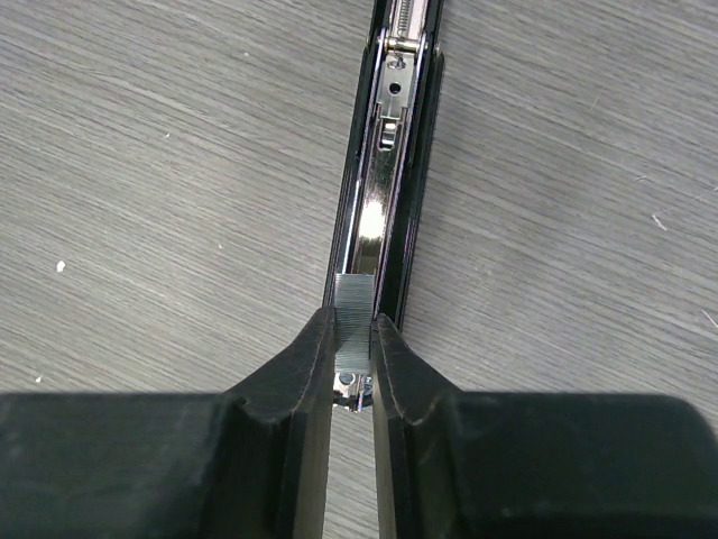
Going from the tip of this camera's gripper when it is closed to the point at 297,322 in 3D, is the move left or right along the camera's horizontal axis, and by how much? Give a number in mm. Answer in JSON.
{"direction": "left", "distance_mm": 26}

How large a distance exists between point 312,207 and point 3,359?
0.179m

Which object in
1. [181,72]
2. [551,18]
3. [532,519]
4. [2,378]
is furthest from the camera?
[2,378]

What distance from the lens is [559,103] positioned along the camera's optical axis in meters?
0.171

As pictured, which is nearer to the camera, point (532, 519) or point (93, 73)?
point (532, 519)

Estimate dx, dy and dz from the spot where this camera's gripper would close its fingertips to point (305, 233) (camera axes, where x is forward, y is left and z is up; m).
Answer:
(0.042, 0.021, 0.034)

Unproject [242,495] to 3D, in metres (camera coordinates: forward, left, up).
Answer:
(0.046, 0.012, -0.024)

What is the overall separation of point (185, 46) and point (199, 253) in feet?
0.289

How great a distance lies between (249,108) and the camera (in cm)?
18.5

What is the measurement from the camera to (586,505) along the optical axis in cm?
2.9

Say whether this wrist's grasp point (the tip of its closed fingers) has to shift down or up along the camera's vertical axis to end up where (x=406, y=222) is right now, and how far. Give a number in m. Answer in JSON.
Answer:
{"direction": "up", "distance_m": 0.035}

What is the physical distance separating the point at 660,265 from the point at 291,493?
177 mm

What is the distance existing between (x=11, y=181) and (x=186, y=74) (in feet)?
0.329

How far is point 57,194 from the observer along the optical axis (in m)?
0.202

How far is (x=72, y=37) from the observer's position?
18.9cm

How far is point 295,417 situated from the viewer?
0.204 feet

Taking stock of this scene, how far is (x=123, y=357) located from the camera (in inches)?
8.36

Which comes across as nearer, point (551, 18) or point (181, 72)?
point (551, 18)

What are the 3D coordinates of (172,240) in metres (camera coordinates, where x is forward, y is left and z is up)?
(0.199, 0.086, 0.013)

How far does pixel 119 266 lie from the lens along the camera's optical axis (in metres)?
0.205

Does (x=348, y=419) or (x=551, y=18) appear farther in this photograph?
(x=348, y=419)

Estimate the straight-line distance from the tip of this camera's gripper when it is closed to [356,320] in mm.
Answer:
7

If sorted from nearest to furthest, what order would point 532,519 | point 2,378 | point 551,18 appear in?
point 532,519 → point 551,18 → point 2,378

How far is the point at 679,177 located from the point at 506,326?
0.088 metres

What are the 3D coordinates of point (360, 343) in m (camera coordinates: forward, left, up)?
(0.145, 0.000, -0.024)

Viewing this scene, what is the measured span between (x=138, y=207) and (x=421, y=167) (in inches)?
5.06

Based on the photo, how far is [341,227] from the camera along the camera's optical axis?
0.529 ft
